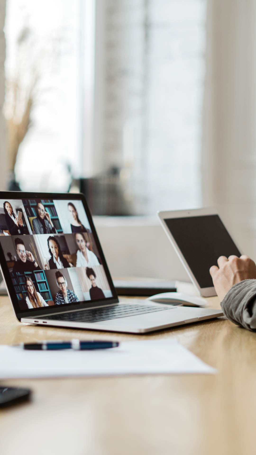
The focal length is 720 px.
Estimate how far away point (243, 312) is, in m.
1.159
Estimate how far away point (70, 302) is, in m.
1.272
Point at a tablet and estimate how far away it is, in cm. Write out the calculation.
Position in the image: (198, 243)
Endpoints: (184, 210), (216, 295)
Apparent size = √((216 − 184)² + (295 − 210)²) = 91 px
Real size ≈ 18.5 cm
Depth = focal length × real size ÷ apparent size = 720 × 18.5 ÷ 91 = 146.4 cm
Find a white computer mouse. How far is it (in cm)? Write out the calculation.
Position in the image: (178, 299)
Endpoints: (148, 297), (205, 301)
Apparent size = √((205 − 148)² + (301 − 297)²) = 57 px
Real size ≈ 11.0 cm
Depth = focal length × real size ÷ apparent size = 720 × 11.0 ÷ 57 = 138.9 cm
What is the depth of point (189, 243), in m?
1.457
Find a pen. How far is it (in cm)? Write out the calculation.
Position in the image: (68, 345)
Endpoints: (13, 346), (118, 344)
Apparent size = √((118 − 13)² + (346 − 344)²) = 105 px
Real size ≈ 14.3 cm
Depth = focal length × real size ÷ apparent size = 720 × 14.3 ÷ 105 = 98.1 cm
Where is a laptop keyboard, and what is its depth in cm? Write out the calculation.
Position in the image: (106, 313)
Endpoints: (40, 318), (172, 307)
Apparent size = √((172 − 40)² + (318 − 307)²) = 132 px
Real size ≈ 22.8 cm
Depth = focal length × real size ÷ apparent size = 720 × 22.8 ÷ 132 = 124.4 cm
